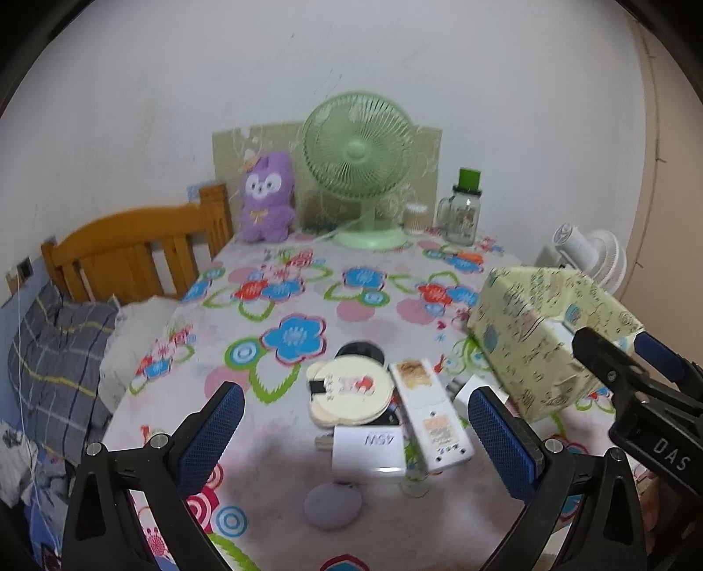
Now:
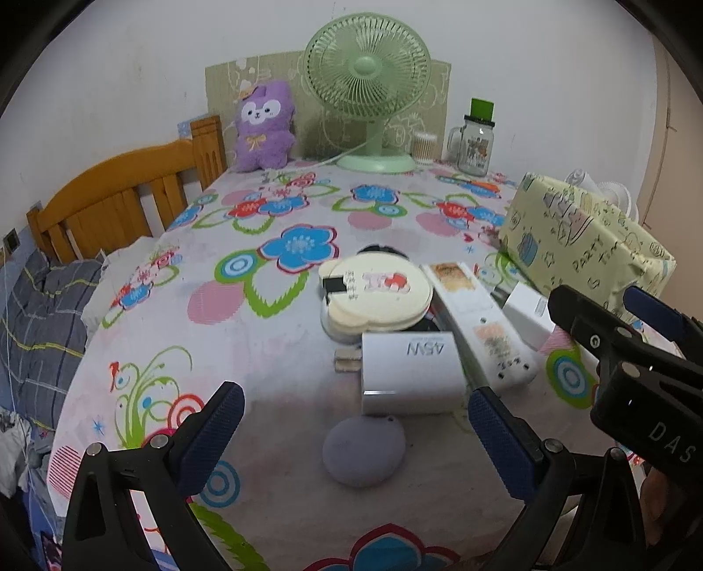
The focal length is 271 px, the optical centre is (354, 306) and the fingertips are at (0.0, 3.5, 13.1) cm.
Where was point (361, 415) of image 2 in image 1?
[332, 482]
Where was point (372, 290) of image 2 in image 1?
[345, 393]
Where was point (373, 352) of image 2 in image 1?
[340, 442]
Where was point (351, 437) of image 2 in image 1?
[323, 497]
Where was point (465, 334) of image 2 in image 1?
[415, 425]
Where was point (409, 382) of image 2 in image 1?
[365, 463]
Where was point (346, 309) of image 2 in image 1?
[324, 408]
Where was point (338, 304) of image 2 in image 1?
[318, 403]
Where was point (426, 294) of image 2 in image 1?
[386, 395]
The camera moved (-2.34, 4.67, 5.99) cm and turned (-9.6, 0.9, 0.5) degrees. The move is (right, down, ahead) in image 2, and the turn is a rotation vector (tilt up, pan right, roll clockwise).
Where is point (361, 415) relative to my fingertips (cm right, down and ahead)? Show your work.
In image 1: (332, 482)
Lens distortion: too large to triangulate
Estimated depth ≈ 14.6 cm
Right of the camera ≈ 0.4 cm
Down from the camera ≈ 6.2 cm
From the fingertips = (right, down, depth) − fingertips = (0.4, 6.2, 14.6) − (0.0, 3.5, 13.1) = (0.4, 2.7, 1.5) cm
Would closing now pinch that exact spot? no
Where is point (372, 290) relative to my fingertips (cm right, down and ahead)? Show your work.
In image 1: (345, 393)
Lens distortion: too large to triangulate
Estimated depth ≈ 17.8 cm
Right of the camera = (x − centre x) × depth / focal length = (372 − 354) × 17.8 / 271 = 1.2 cm
Down from the camera = (y − centre y) × depth / focal length = (290 − 306) × 17.8 / 271 = -1.1 cm
From the fingertips = (right, down, depth) − fingertips = (1.2, -1.1, 17.8) − (0.0, 3.5, 13.1) = (1.2, -4.6, 4.7) cm
Would closing now pinch that exact spot? no
